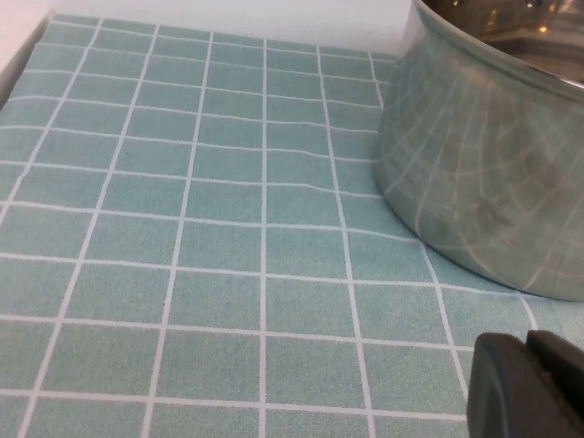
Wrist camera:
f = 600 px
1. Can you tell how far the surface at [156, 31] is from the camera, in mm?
567
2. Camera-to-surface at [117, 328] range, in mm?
298
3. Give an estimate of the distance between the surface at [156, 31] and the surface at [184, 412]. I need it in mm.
405
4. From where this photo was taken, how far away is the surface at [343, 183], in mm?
421
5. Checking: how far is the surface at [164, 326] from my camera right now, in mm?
302
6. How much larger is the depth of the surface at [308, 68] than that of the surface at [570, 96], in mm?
279
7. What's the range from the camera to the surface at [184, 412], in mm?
268
